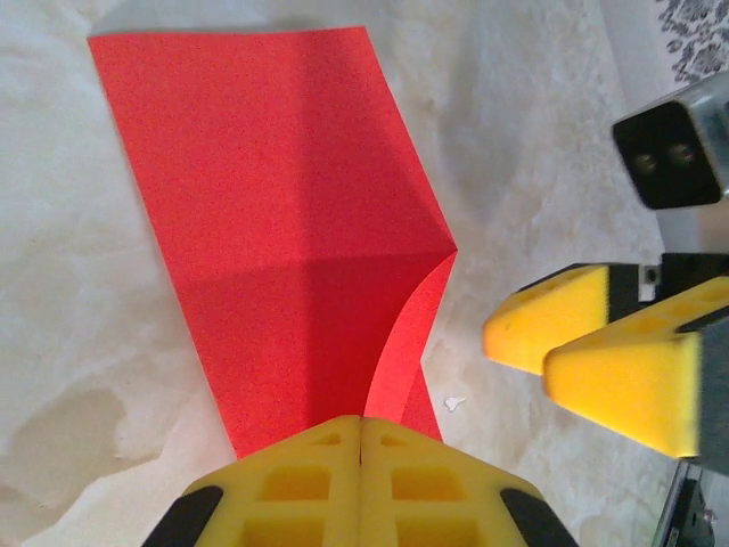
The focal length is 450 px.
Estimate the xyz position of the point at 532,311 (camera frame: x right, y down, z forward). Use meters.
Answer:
(0.074, 0.014, 0.189)

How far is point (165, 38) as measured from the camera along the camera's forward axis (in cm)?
14.5

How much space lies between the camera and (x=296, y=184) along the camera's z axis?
0.170m

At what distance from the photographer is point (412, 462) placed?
2.84 inches

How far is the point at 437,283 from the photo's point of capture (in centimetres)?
21.1

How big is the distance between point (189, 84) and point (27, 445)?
115mm

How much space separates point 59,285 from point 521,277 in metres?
0.241

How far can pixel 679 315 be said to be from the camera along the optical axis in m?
0.126

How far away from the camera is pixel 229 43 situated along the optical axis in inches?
6.33

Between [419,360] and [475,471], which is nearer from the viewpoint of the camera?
[475,471]

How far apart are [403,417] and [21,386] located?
0.135 m

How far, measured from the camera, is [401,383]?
18.8 centimetres

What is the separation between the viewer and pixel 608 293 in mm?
192

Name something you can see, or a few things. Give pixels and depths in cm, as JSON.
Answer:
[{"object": "paper", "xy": [262, 194], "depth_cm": 15.9}]

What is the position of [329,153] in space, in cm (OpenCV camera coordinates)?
(-1.1, -5.0, 18.2)

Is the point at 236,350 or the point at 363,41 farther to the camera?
the point at 363,41

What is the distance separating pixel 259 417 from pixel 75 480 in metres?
0.052
